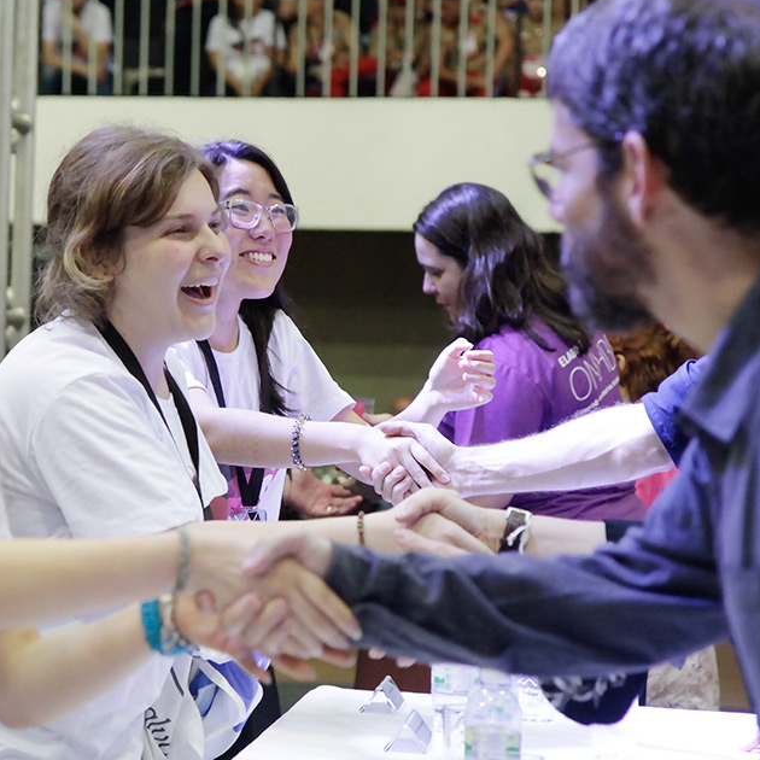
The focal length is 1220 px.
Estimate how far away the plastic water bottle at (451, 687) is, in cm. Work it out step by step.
Endpoints: (430, 676), (476, 676)
Actual size: about 8.9 cm
Apparent size = 476 - 430 = 46 px
Distance from the camera = focal length * actual size / apparent size = 1220 * 8.9 / 46 = 236.0 cm
